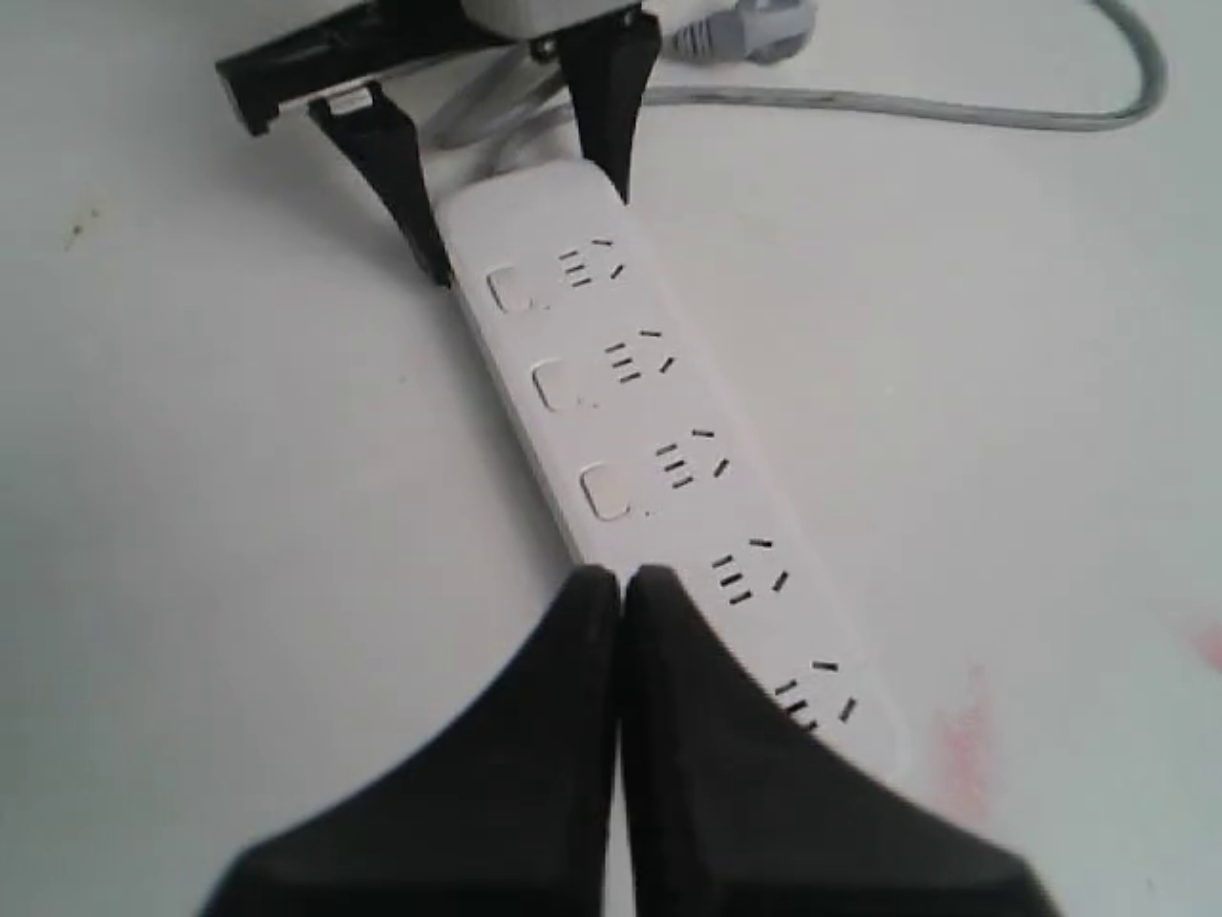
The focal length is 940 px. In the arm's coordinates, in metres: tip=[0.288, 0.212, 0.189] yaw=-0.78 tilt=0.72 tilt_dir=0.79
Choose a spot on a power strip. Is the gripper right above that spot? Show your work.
Power strip: at (638, 444)
Where the gripper would land: (593, 741)
Error right in the image ~ 0.013 m
Error up in the image ~ 0.094 m
Image right, in the arm's axes = (cos(yaw), sin(yaw)) = (cos(-0.78), sin(-0.78)) = (0.711, -0.703)
Image up, in the arm's axes = (-sin(yaw), cos(yaw)) = (0.703, 0.711)
Move = error right * image right + error up * image up = 0.013 * (0.711, -0.703) + 0.094 * (0.703, 0.711) = (0.075, 0.058) m
Target = tip + move = (0.288, 0.212) + (0.075, 0.058) = (0.363, 0.270) m
Length of the move = sqrt(0.075**2 + 0.058**2) = 0.095 m
Lined up (within 0.02 m)? 0.095 >= 0.02, so no
